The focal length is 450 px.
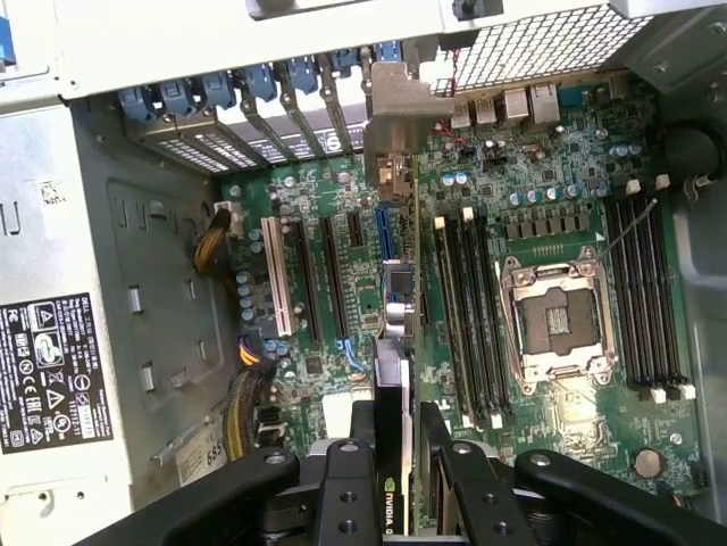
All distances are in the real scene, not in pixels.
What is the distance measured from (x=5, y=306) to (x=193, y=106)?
122 millimetres

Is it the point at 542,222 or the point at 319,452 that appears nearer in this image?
the point at 319,452

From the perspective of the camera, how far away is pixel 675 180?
0.31 metres

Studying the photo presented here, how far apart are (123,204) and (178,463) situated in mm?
137

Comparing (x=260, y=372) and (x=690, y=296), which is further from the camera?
(x=690, y=296)

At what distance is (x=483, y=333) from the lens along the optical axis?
325 millimetres

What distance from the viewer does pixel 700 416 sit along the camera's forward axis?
320mm

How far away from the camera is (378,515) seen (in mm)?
84

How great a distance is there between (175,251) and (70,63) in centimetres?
11.0

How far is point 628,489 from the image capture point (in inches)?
3.74

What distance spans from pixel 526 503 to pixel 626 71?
0.29 m

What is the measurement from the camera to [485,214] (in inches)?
12.08

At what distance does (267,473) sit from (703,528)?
8.6cm

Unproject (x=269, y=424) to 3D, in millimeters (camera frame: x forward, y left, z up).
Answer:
(335, 71, -110)

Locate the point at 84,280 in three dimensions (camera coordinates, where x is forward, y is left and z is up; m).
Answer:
(0.191, 0.120, -0.001)

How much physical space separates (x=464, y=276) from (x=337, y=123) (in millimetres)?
140

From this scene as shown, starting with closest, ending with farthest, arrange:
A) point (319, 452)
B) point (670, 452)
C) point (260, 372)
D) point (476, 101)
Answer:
1. point (319, 452)
2. point (260, 372)
3. point (476, 101)
4. point (670, 452)

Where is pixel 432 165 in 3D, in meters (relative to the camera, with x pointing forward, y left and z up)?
(0.323, -0.049, 0.081)

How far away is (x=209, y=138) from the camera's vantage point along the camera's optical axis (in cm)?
24.5

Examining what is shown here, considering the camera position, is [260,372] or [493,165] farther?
[493,165]

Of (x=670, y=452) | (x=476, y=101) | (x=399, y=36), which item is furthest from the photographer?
(x=670, y=452)

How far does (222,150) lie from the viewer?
0.889ft

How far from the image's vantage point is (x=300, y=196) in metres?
0.33
